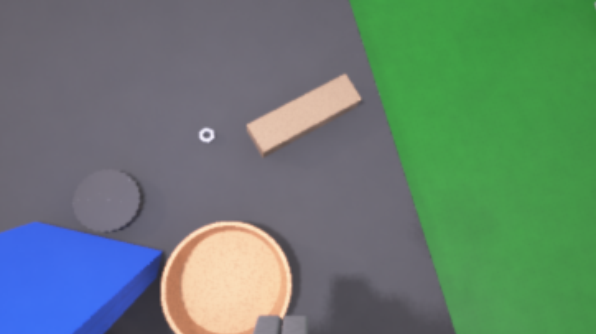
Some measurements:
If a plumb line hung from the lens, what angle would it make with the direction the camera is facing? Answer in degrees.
14

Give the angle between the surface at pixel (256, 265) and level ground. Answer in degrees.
0

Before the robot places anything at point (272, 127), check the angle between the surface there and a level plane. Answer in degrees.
0

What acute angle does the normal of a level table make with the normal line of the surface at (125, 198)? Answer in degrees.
0

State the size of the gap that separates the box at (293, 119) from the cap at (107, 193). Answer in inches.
4.5

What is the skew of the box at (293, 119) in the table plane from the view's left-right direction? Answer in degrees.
31

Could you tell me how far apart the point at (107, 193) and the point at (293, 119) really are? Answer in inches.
7.3

